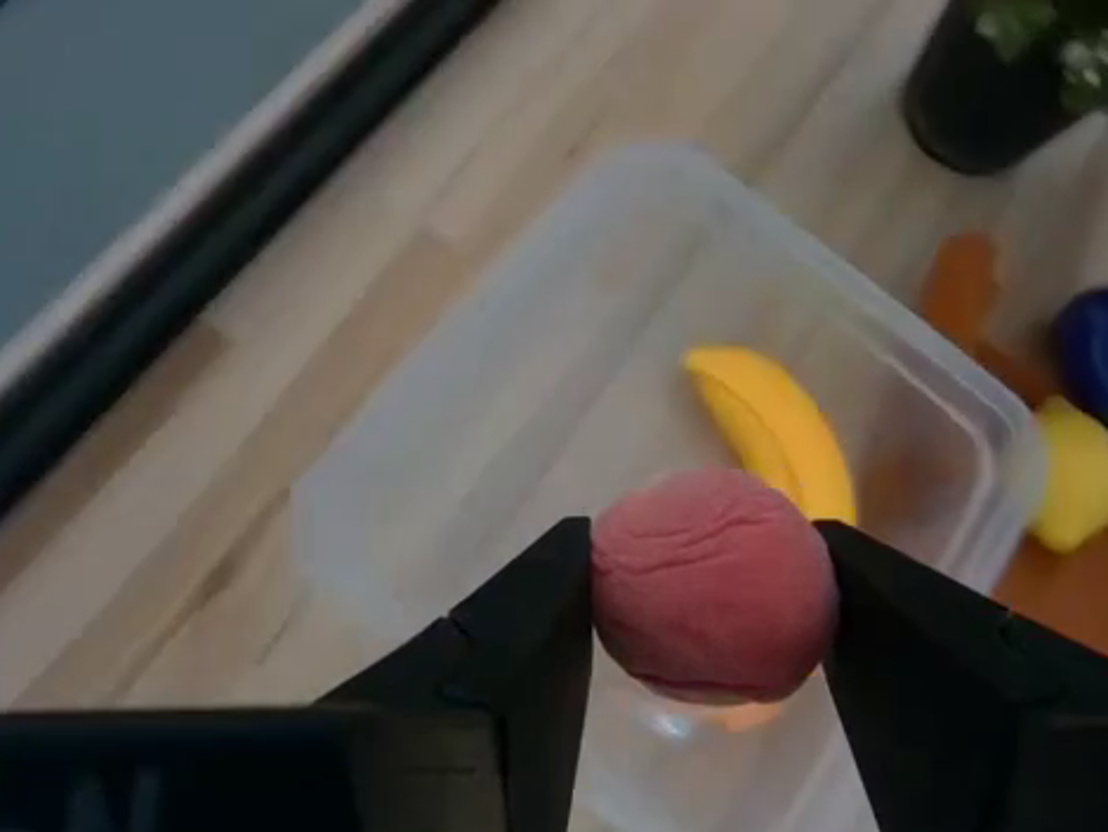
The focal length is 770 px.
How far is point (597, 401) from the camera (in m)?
0.28
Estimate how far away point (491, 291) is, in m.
0.28
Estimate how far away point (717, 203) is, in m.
0.24
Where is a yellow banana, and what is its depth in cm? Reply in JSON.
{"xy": [767, 418], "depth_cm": 25.6}
